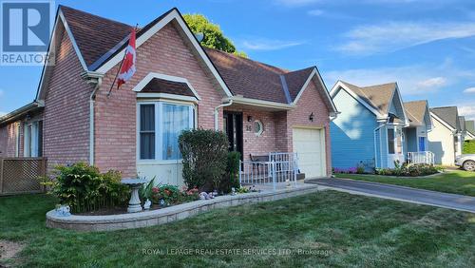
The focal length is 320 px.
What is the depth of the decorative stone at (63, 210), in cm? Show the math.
Edge pixels: (55, 210), (70, 210)
Physical span ≈ 28.0 cm
Apparent span = 70 − 55 = 15 px
Distance from the camera = focal length × physical span / apparent span = 320 × 28.0 / 15 = 597.3 cm
